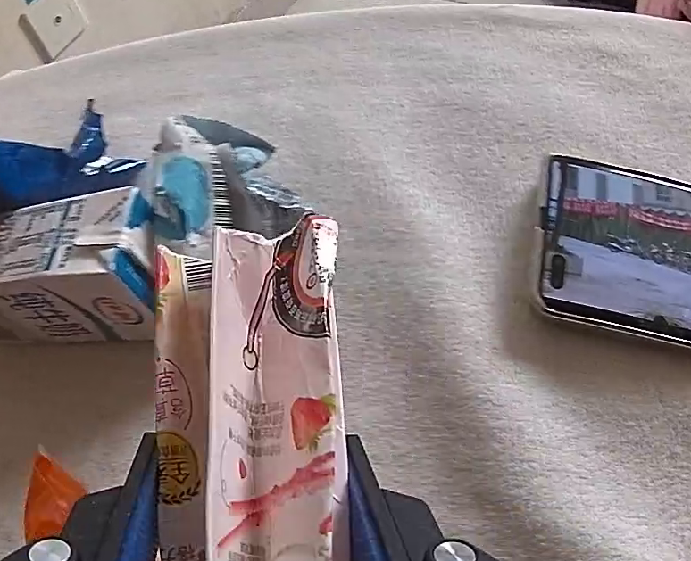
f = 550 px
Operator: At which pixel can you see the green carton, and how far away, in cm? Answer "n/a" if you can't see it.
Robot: n/a
Operator: What's the distance from my viewpoint to the surface at (x=49, y=139)?
Robot: 30.2cm
Operator: Of the torn pink-and-white strawberry carton and the surface at (x=465, y=260), is the latter farther from the camera? Write 1 for yes and 0 for no. Answer "n/a" if you can't see it.
Robot: 1
Operator: distance from the surface at (x=627, y=169) to the surface at (x=524, y=47)?
Robot: 10.1cm
